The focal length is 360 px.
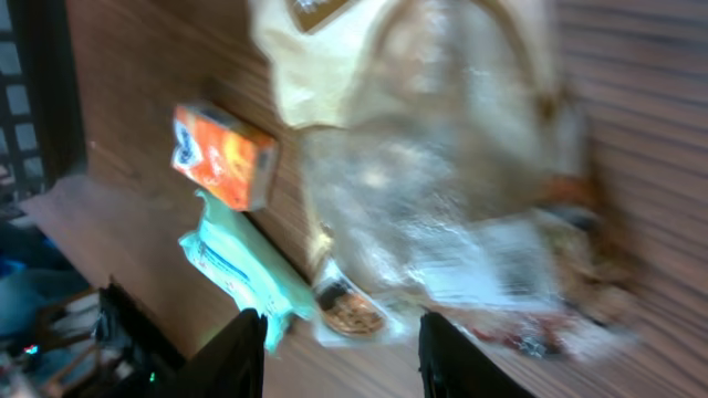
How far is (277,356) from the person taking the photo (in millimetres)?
313

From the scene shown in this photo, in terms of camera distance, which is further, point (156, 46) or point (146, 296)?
point (146, 296)

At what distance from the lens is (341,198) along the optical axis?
0.557ft

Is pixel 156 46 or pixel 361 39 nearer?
pixel 361 39

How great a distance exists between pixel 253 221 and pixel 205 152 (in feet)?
0.21

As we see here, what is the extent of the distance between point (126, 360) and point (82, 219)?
0.20 metres

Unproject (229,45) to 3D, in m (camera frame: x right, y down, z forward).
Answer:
(-0.080, -0.100, 0.236)

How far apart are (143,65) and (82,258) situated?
38.2cm

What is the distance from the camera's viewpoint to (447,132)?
0.14 metres

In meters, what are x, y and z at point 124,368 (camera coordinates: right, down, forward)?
(-0.252, 0.191, 0.396)

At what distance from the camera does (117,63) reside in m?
0.32

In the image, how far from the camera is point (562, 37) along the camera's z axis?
137 millimetres

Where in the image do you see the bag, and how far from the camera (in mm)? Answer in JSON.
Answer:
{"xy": [444, 166], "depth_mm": 137}

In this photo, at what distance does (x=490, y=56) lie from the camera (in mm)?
132

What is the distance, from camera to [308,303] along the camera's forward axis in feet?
0.80

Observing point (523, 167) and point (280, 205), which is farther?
point (280, 205)

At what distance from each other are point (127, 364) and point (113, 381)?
0.03 meters

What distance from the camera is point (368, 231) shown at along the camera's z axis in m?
0.16
